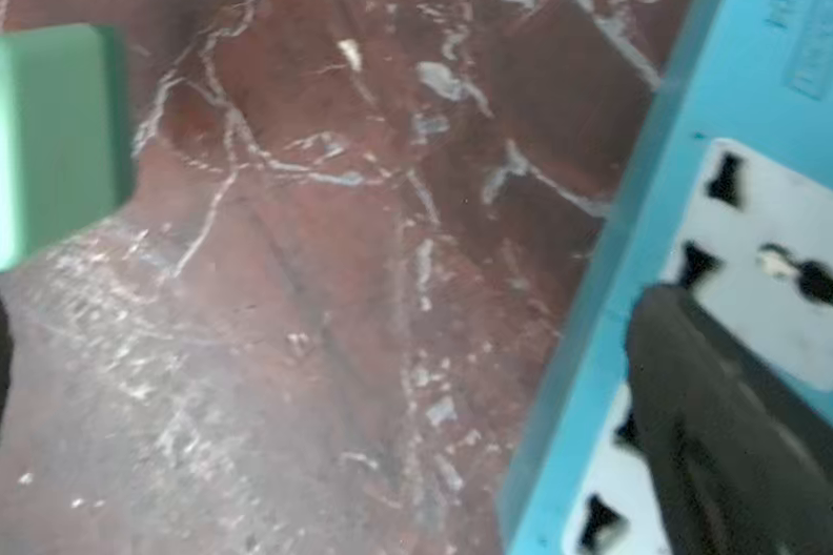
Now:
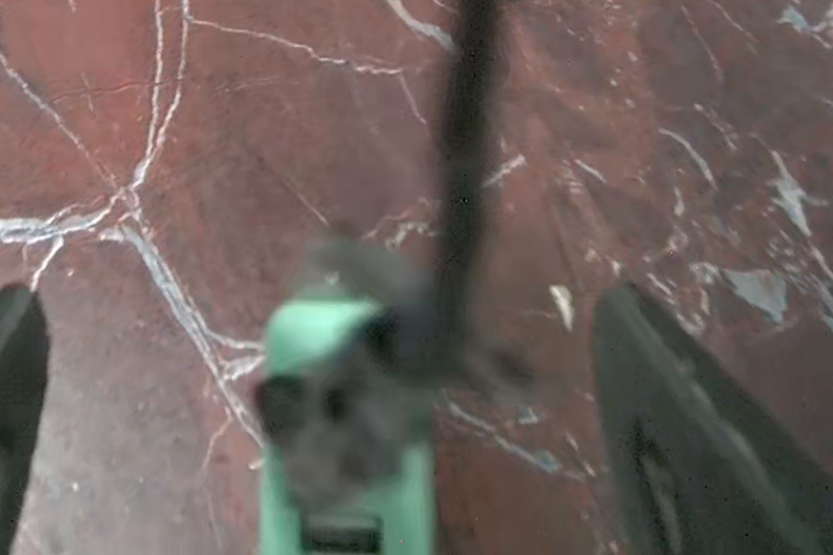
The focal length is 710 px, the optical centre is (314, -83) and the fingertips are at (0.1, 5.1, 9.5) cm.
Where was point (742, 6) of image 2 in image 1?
out of view
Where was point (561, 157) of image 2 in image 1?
out of view
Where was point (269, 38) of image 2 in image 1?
out of view
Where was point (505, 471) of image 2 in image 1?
[320, 196]
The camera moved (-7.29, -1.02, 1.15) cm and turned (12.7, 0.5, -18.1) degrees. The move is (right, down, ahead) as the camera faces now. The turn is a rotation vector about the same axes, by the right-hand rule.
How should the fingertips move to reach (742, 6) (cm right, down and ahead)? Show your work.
In image 1: out of view, so can't triangulate
Depth ≈ 21.6 cm
Right of the camera = (x - centre x) * depth / focal length = (742 - 314) * 21.6 / 710 = 13.0 cm
Down from the camera = (y - centre y) * depth / focal length = (6 - (-83)) * 21.6 / 710 = 2.7 cm
Offset = (right, down, depth) - fingertips = (13.0, 2.7, 21.6) - (0.1, 5.1, 9.5) = (12.9, -2.4, 12.1) cm
Would the fingertips close on that exact spot? no
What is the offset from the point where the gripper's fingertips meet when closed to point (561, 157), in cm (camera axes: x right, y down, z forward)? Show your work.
In image 1: out of view, so can't triangulate
Depth ≈ 19.7 cm
Right of the camera ≈ 6.9 cm
Down from the camera ≈ 6.2 cm
Offset = (right, down, depth) - fingertips = (6.9, 6.2, 19.7) - (0.1, 5.1, 9.5) = (6.8, 1.1, 10.2) cm
Would the fingertips close on that exact spot? no
